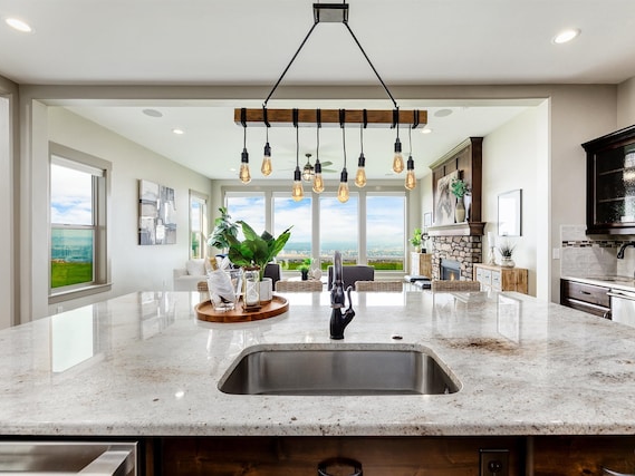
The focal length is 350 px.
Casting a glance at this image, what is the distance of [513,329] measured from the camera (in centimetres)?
137

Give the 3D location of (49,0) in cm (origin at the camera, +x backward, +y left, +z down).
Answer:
(-221, 164, -146)

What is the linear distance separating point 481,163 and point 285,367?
189 inches

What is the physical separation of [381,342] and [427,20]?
2177 mm

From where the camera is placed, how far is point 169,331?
141 centimetres

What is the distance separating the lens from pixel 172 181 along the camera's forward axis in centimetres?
674

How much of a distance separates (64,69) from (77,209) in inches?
79.6

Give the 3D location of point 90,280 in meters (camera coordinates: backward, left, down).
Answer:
(-4.75, 3.01, 0.57)

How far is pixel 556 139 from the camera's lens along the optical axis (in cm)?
320

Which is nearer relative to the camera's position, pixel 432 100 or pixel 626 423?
pixel 626 423

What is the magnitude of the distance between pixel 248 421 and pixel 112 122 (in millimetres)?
4928

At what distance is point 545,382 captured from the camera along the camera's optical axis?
2.83 feet

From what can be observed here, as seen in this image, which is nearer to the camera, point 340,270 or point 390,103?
point 340,270

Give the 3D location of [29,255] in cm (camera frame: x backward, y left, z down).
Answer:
(-343, 274, 17)

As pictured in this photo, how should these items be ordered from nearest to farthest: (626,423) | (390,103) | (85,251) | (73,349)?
(626,423)
(73,349)
(390,103)
(85,251)

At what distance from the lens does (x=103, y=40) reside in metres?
2.63

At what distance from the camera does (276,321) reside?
1548mm

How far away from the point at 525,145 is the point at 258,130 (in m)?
3.33

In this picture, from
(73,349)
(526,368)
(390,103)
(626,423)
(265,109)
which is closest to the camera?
(626,423)

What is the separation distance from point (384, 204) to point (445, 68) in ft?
19.6

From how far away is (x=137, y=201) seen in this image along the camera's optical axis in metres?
5.56

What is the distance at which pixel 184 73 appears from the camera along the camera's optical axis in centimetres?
312

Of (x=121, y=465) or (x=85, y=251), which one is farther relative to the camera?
(x=85, y=251)
